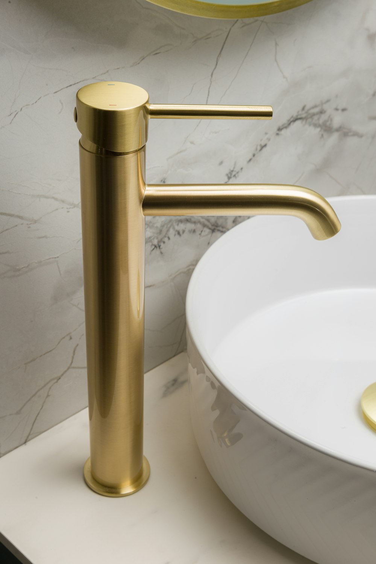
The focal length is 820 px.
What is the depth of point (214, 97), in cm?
76.5
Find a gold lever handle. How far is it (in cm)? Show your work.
Location: (134, 113)
Edge pixels: (74, 115), (272, 113)
Span in the image = √((272 - 74)² + (115 - 113)²) = 198 px
Physical span ≈ 13.1 cm
Distance = focal length · physical span / span in the image = 820 · 13.1 / 198 = 54.3 cm
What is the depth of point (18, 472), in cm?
72.2
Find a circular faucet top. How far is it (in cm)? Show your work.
Location: (112, 96)
Edge pixels: (77, 94), (148, 97)
Span in the image = √((148 - 77)² + (97 - 94)²) = 71 px
Physical span ≈ 4.8 cm
Distance = focal length · physical span / span in the image = 820 · 4.8 / 71 = 55.4 cm
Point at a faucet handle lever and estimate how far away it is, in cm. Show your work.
Location: (208, 111)
Edge pixels: (149, 110), (272, 112)
Span in the image = √((272 - 149)² + (112 - 110)²) = 123 px
Physical span ≈ 8.8 cm
Distance = focal length · physical span / span in the image = 820 · 8.8 / 123 = 58.7 cm
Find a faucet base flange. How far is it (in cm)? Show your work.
Location: (116, 490)
Edge pixels: (86, 482), (147, 480)
Span in the image = √((147 - 86)² + (482 - 480)²) = 61 px
Physical span ≈ 5.2 cm
Distance = focal length · physical span / span in the image = 820 · 5.2 / 61 = 69.9 cm
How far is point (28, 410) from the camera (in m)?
0.746
